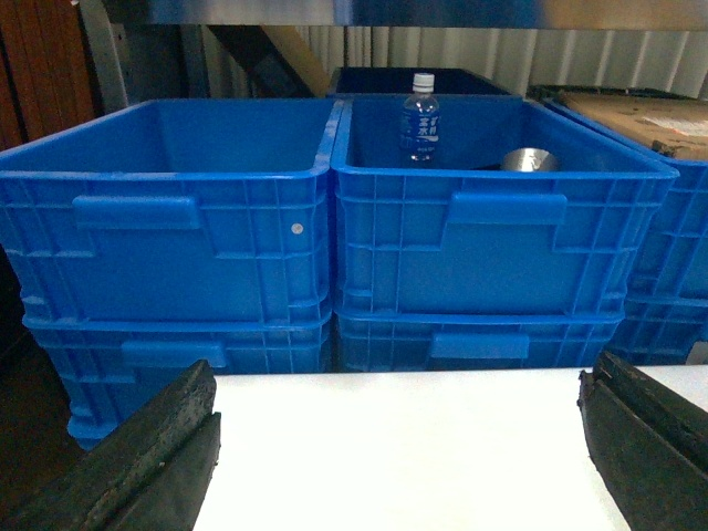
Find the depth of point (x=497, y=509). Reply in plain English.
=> About 33.9 cm.
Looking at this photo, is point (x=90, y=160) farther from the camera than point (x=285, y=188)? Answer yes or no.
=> Yes.
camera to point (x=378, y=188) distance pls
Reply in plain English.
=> I'd say 39.4 cm.
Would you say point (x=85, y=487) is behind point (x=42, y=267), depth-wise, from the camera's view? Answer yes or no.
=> No.
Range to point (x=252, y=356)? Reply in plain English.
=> About 46.5 cm.
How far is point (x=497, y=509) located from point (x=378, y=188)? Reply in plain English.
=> Around 27.6 cm.
